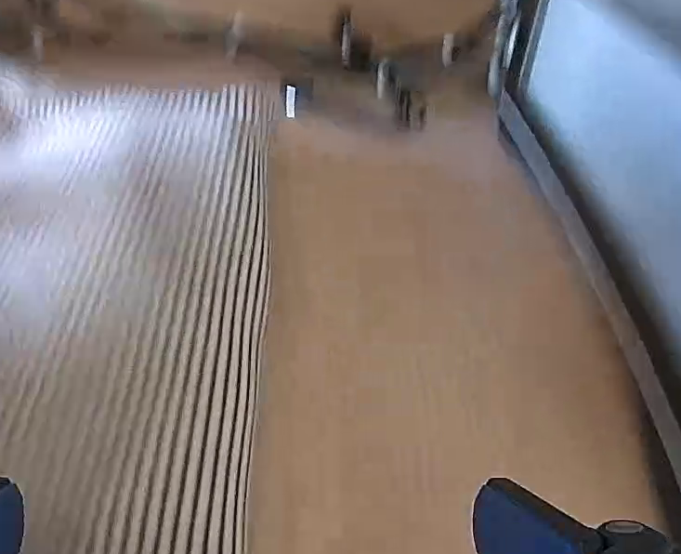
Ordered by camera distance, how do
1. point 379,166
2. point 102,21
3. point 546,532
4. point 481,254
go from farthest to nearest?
point 102,21
point 379,166
point 481,254
point 546,532

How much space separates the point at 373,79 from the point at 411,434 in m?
0.334

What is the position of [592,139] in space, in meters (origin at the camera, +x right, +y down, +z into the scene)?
(0.146, -0.079, 0.371)

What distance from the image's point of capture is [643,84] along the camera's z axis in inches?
12.36

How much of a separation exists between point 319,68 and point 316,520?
37.7 cm

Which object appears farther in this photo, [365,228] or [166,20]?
[166,20]

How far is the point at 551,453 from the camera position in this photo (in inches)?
8.99

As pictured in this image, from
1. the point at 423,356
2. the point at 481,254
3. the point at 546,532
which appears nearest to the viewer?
the point at 546,532

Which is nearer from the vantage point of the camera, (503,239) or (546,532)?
(546,532)

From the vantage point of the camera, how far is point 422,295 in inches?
11.46

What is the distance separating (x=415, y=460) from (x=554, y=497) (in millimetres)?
49

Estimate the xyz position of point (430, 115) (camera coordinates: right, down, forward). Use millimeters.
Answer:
(63, -111, 461)

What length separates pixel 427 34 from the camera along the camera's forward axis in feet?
1.683

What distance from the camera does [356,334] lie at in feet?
0.858

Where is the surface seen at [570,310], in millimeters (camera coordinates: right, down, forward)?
(105, 14, 298)

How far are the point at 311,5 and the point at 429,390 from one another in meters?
0.358

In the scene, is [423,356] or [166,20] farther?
[166,20]

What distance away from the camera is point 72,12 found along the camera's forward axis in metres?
0.452

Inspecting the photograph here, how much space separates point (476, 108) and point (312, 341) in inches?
11.53

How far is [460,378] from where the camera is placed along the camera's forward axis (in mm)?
251

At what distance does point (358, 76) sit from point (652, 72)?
0.788 ft

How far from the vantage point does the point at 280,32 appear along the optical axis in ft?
1.651

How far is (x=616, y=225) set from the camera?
333 mm
